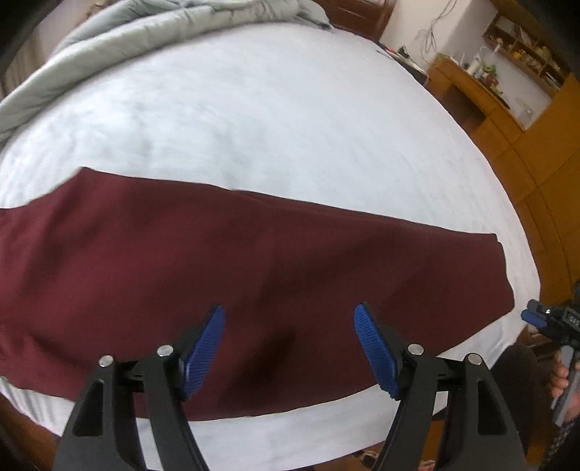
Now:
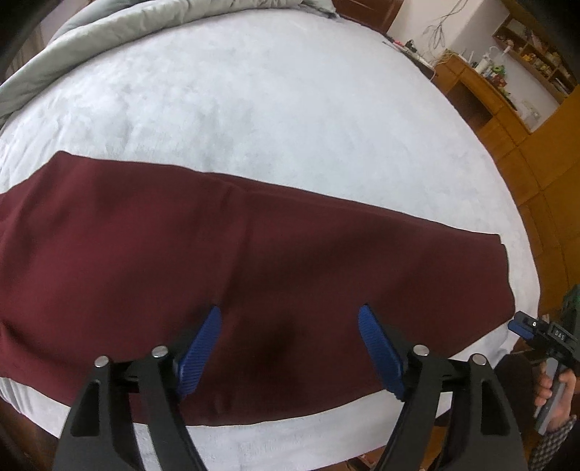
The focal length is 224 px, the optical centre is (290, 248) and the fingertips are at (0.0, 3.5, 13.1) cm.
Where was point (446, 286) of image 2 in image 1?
[448, 285]
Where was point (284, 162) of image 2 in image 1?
[298, 178]
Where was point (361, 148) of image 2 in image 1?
[366, 161]
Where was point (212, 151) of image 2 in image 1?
[233, 170]
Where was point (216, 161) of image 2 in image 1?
[238, 179]
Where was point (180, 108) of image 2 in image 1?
[196, 127]
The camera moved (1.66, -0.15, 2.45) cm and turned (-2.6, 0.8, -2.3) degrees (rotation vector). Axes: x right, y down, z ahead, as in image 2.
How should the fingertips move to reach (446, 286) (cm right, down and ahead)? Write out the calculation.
Same point in image 1: (448, 285)
Lens distortion: too large to triangulate
Depth: about 20.3 cm
Right of the camera: about 17.4 cm
Down from the camera: about 4.2 cm
Offset = (right, down, depth) - fingertips = (17.4, 4.2, 20.3) - (0.0, 3.5, 13.1) = (17.4, 0.7, 7.2) cm
Would closing now pinch that exact spot? no
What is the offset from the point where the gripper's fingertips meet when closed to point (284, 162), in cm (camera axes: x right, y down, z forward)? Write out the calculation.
Same point in image 1: (298, 178)
Lens distortion: too large to triangulate
Depth: about 22.3 cm
Right of the camera: about -0.6 cm
Down from the camera: about -9.0 cm
Offset = (right, down, depth) - fingertips = (-0.6, -9.0, 22.3) - (0.0, 3.5, 13.1) = (-0.6, -12.5, 9.2) cm
Would closing now pinch that exact spot? no
